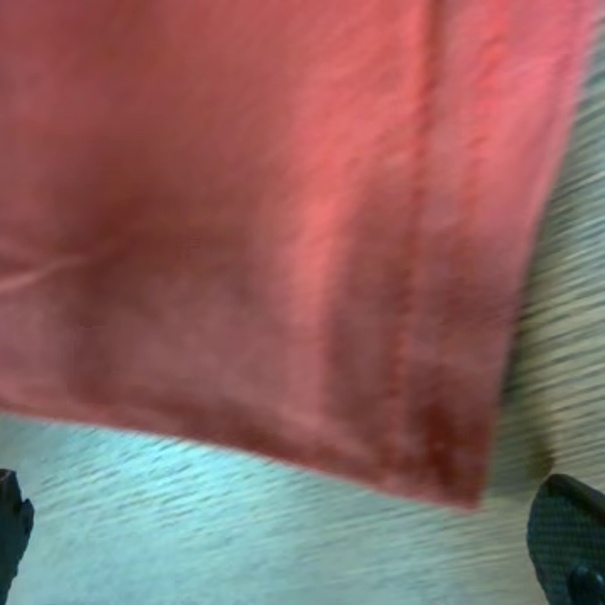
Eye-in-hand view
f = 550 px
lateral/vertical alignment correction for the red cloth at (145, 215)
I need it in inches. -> Left: 0.8 inches, up: 1.9 inches.
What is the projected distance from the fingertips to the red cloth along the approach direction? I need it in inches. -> Approximately 0.4 inches.
